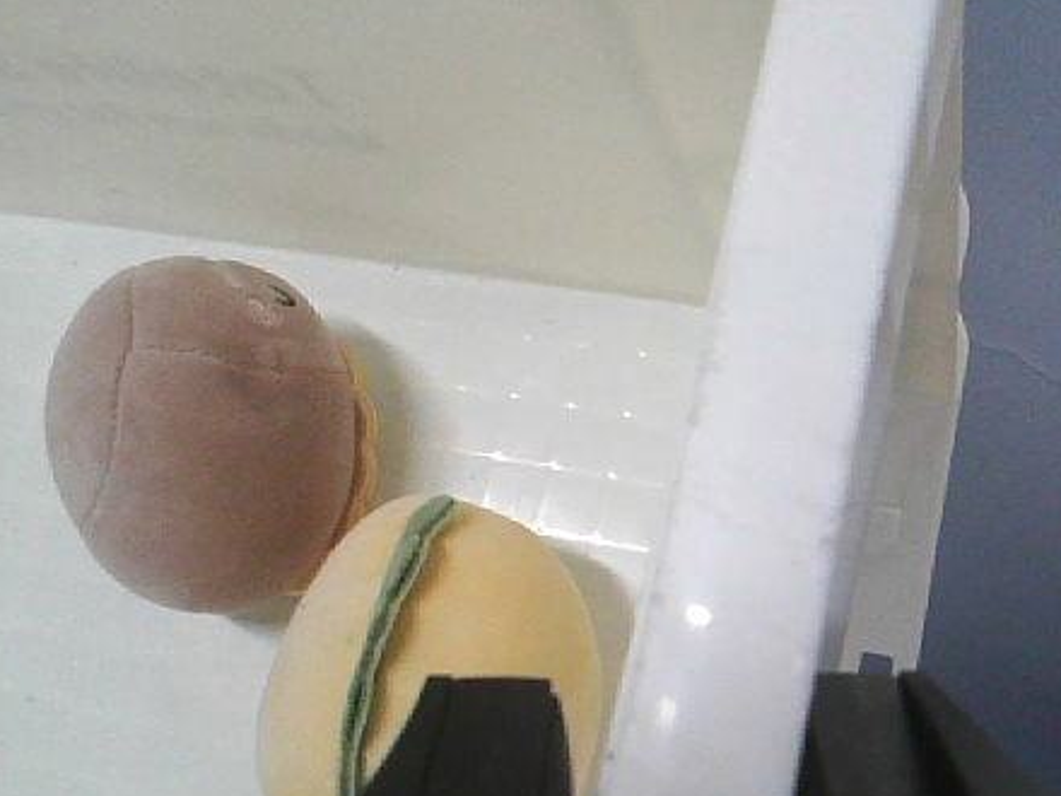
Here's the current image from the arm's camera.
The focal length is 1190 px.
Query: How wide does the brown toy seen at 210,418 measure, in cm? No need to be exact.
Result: 8 cm
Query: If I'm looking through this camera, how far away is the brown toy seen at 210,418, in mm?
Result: 290 mm
